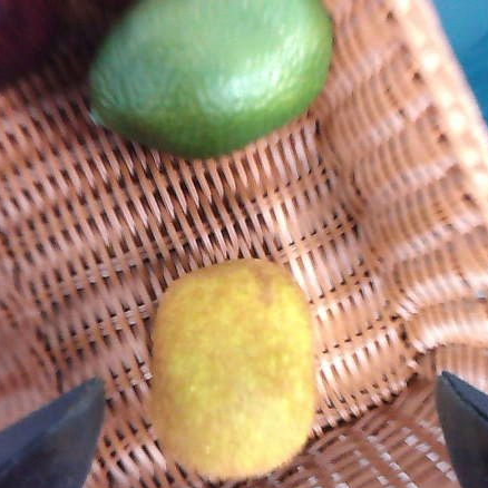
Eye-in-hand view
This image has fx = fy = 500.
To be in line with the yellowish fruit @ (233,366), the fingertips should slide 1.3 cm left.
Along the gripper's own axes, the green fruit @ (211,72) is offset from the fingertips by 1.9 cm left, 7.3 cm up and 5.9 cm forward.
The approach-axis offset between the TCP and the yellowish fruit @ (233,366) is 2.5 cm.
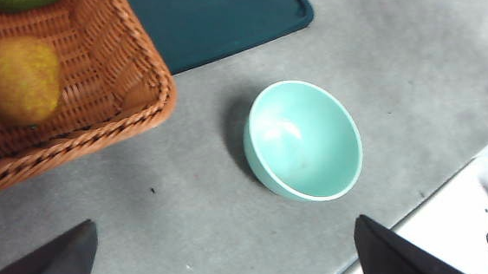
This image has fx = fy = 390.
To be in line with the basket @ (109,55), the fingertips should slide 10.6 cm left.
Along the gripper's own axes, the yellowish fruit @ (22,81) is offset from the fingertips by 14.8 cm left, 0.6 cm up and 17.5 cm forward.
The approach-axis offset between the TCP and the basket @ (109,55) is 24.7 cm.
